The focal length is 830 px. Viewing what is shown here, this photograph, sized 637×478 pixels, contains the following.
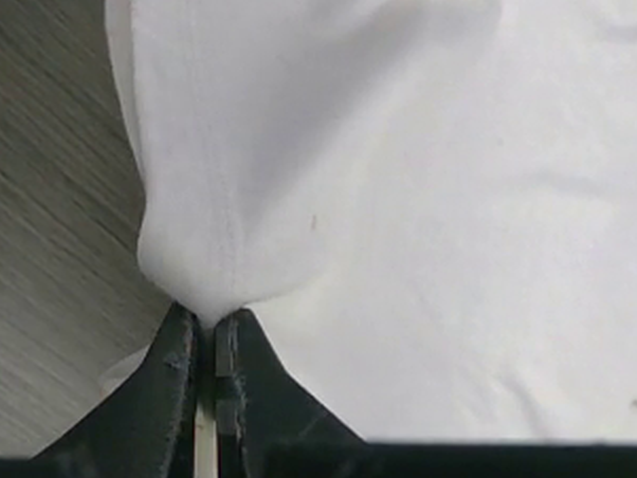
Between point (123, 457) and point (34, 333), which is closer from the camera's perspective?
point (123, 457)

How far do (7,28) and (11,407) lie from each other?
14.2 cm

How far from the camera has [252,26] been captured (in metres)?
0.335

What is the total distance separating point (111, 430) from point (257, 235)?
259mm

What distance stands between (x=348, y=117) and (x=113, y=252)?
117mm

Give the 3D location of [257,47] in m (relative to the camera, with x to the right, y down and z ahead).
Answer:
(-0.025, -0.078, 0.336)

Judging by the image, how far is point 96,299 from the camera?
0.319 meters

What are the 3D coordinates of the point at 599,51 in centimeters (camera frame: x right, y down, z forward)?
(13.9, -9.3, 42.7)

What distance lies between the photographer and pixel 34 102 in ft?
0.982

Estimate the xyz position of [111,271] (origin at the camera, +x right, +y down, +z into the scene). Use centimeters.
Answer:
(-8.2, 1.3, 32.1)

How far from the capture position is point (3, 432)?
30.8 cm

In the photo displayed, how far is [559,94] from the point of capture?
417 mm

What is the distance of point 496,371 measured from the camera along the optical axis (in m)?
0.418

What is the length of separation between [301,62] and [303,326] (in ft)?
0.372

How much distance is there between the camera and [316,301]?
36.7 cm

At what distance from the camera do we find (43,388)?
1.027 ft

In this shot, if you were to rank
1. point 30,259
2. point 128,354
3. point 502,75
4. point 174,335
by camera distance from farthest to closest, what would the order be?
1. point 502,75
2. point 128,354
3. point 30,259
4. point 174,335

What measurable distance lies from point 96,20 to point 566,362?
28.8cm

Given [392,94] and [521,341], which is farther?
[521,341]

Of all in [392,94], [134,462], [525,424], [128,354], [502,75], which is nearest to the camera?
[134,462]

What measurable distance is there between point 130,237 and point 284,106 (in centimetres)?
8.4

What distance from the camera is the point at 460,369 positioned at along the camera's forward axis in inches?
16.03

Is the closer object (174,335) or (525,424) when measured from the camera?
(174,335)
